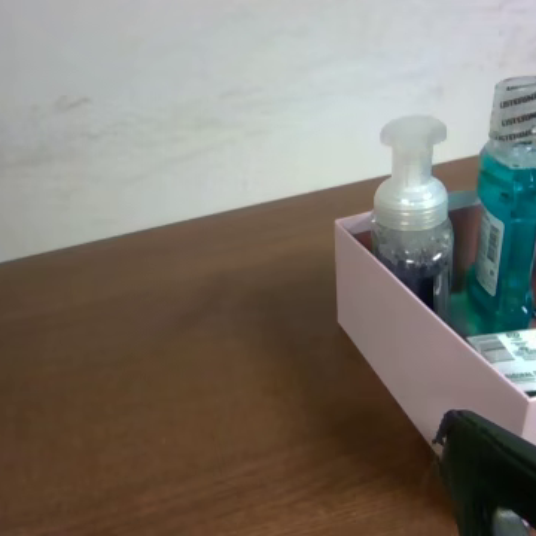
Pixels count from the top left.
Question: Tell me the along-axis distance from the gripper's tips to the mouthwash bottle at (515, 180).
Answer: 21 cm

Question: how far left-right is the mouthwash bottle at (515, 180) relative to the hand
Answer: Right: 18 cm

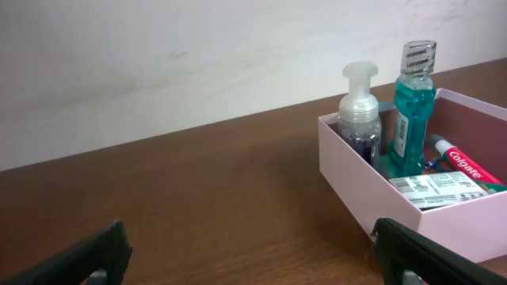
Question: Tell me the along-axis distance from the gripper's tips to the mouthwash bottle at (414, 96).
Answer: 21 cm

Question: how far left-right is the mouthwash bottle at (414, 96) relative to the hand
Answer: Right: 18 cm

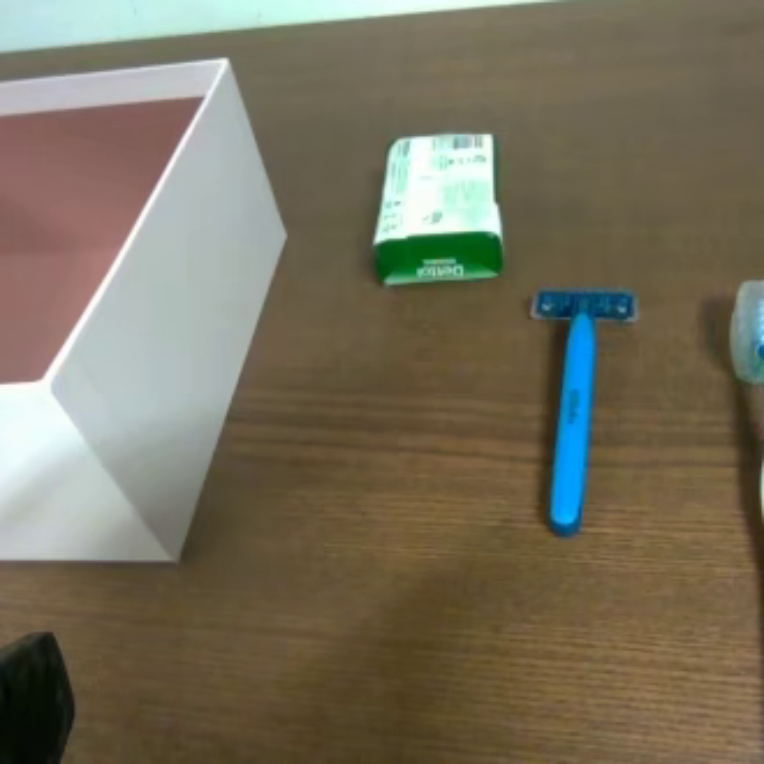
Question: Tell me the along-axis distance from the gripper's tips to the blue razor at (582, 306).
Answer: 23 cm

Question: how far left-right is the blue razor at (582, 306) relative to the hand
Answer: Right: 6 cm

